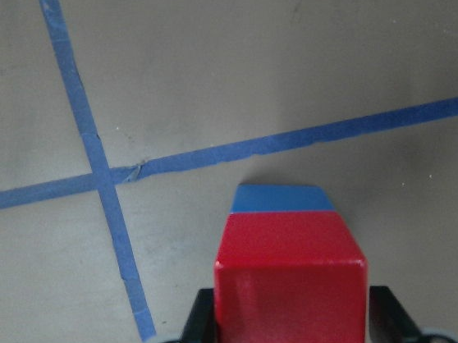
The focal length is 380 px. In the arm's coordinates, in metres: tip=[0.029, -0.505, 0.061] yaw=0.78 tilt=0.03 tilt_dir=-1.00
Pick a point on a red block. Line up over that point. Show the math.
Red block: pixel (290, 268)
Where the gripper would land: (292, 305)
Gap right in the picture ≈ -0.002 m
Gap up in the picture ≈ 0.032 m
Picture right, in the arm's axes = (cos(yaw), sin(yaw)) = (cos(0.78), sin(0.78)) = (0.711, 0.703)
Picture up, in the arm's axes = (-sin(yaw), cos(yaw)) = (-0.703, 0.711)
Move = gap right × picture right + gap up × picture up = -0.002 × (0.711, 0.703) + 0.032 × (-0.703, 0.711) = (-0.024, 0.021) m
Target = tip + move = (0.029, -0.505) + (-0.024, 0.021) = (0.005, -0.484) m
Distance to move = √((-0.024)² + 0.021²) = 0.032 m
Lined up already (within 0.02 m)? 0.032 ≥ 0.02, so no
